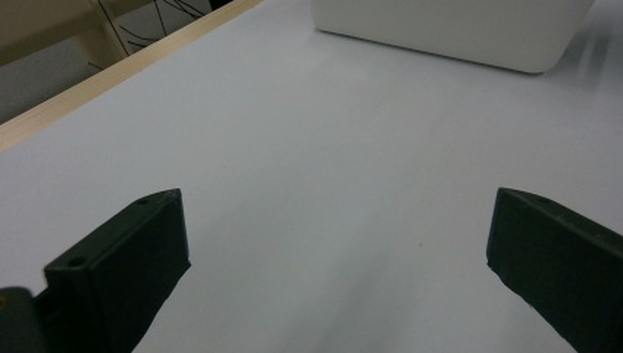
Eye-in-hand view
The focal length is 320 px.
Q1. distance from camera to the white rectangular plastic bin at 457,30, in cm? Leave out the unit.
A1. 30.6

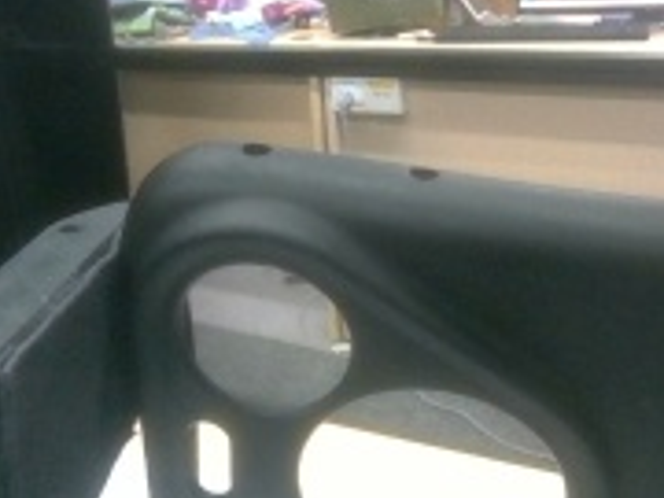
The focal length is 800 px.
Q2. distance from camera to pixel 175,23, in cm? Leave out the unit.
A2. 200.5

